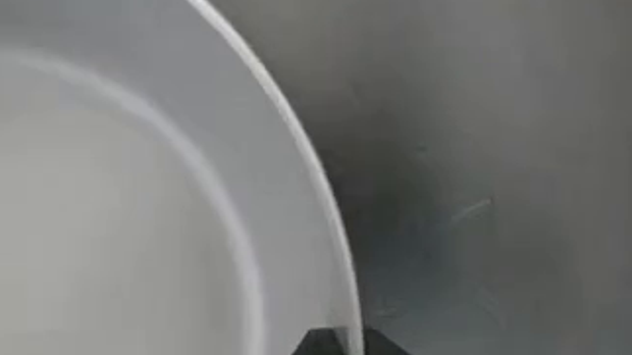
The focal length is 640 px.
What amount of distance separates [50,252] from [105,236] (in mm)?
12

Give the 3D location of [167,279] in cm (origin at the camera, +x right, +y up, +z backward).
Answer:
(-3.1, -2.1, -13.0)

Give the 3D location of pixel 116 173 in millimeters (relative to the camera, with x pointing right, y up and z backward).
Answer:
(-40, 1, -127)

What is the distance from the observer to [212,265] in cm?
12.8

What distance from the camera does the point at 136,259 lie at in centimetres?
13.0

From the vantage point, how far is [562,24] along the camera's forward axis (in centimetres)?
14.9

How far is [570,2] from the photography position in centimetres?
14.8

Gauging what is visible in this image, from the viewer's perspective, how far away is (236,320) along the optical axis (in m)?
0.127

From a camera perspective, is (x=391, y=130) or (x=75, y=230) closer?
(x=75, y=230)

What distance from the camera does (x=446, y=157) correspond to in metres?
0.151

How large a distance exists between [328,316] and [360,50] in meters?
0.069

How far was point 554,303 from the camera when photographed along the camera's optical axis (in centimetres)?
15.4

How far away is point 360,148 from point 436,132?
0.70 inches

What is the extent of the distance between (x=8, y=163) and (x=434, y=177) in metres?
0.093

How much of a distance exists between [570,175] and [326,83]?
0.060 m

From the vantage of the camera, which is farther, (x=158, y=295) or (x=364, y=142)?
(x=364, y=142)

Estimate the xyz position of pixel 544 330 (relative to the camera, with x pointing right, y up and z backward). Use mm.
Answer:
(55, -37, -155)

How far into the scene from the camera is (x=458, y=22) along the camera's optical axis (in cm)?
14.9

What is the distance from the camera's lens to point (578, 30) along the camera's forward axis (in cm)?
14.9

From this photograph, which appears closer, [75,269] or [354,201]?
[75,269]

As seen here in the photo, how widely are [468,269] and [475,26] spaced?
0.183 feet
